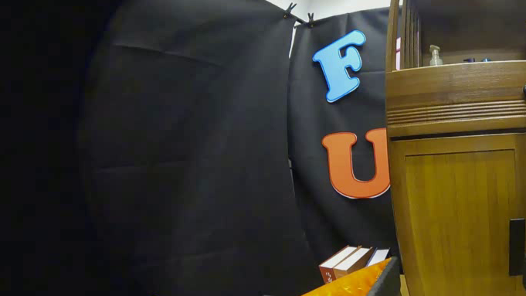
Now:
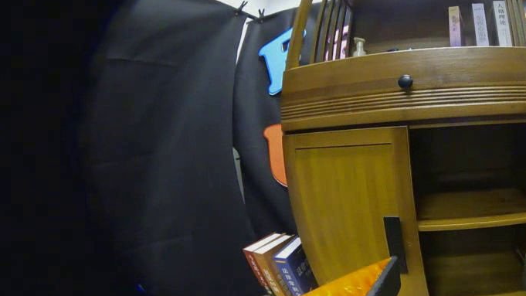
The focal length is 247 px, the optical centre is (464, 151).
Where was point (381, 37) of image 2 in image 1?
[454, 46]
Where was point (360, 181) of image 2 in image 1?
[481, 187]
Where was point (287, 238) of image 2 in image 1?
[366, 251]
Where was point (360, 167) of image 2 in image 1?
[482, 173]
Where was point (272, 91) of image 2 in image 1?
[330, 98]
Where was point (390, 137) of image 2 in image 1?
[514, 143]
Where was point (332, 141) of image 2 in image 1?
[451, 148]
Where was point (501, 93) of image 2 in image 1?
out of view
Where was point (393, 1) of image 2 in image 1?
[465, 11]
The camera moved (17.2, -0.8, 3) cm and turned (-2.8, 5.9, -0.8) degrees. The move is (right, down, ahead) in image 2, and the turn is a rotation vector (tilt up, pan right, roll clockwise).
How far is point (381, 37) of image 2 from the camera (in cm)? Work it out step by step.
Same point in image 1: (454, 46)
Lens distortion: too large to triangulate
Depth by eye ≈ 72.6 cm
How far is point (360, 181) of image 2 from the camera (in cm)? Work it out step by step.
Same point in image 1: (481, 187)
Lens distortion: too large to triangulate
Depth by eye ≈ 41.5 cm
